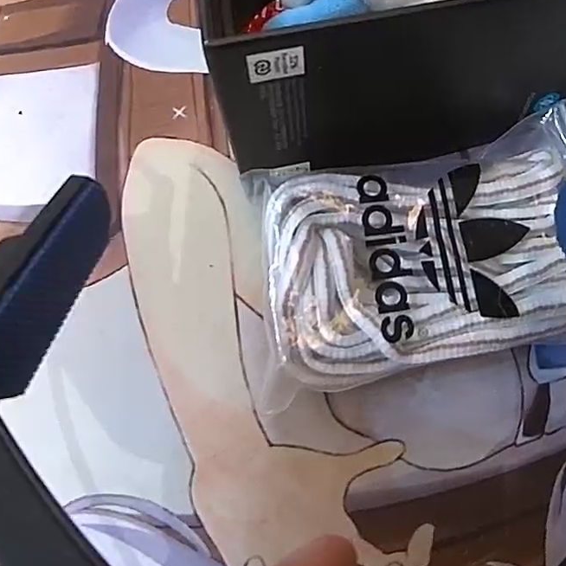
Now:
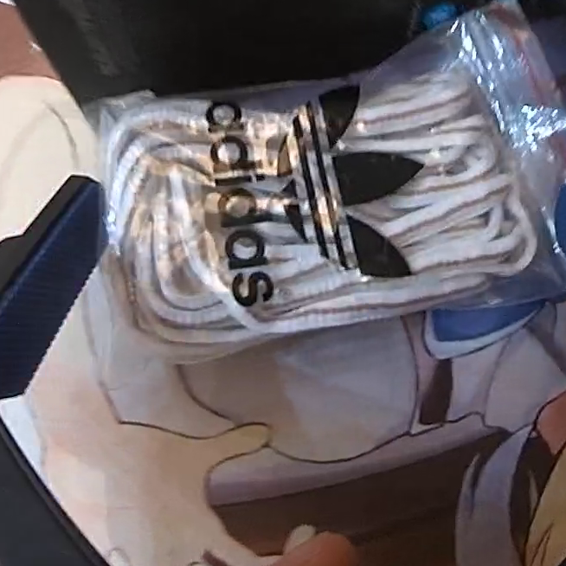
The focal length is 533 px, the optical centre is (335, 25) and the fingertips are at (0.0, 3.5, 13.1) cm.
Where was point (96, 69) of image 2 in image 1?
[272, 146]
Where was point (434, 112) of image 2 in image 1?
[536, 187]
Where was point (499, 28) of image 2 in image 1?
out of view
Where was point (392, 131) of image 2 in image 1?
[505, 202]
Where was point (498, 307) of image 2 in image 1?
out of view
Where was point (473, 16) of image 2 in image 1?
[565, 104]
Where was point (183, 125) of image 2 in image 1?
[336, 195]
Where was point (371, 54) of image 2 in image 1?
[485, 135]
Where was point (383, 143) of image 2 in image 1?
[498, 212]
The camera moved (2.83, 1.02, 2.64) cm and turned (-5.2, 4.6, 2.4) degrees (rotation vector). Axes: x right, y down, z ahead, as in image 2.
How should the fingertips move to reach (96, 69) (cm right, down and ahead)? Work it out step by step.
In image 1: (272, 146)
Lens distortion: too large to triangulate
Depth: about 11.6 cm
Right of the camera: about -5.6 cm
Down from the camera: about 1.0 cm
Offset = (right, down, depth) - fingertips = (-5.6, 1.0, 11.6) - (0.0, 3.5, 13.1) = (-5.6, -2.5, -1.5) cm
Between the fingers? no
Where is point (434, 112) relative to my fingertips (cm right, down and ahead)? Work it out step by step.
In image 1: (536, 187)
Lens distortion: too large to triangulate
Depth: about 11.9 cm
Right of the camera = (x - centre x) * depth / focal length = (434 - 335) * 11.9 / 533 = 2.2 cm
Down from the camera = (y - centre y) * depth / focal length = (112 - 25) * 11.9 / 533 = 1.9 cm
Offset = (right, down, depth) - fingertips = (2.2, 1.9, 11.9) - (0.0, 3.5, 13.1) = (2.2, -1.6, -1.2) cm
Between the fingers? maybe
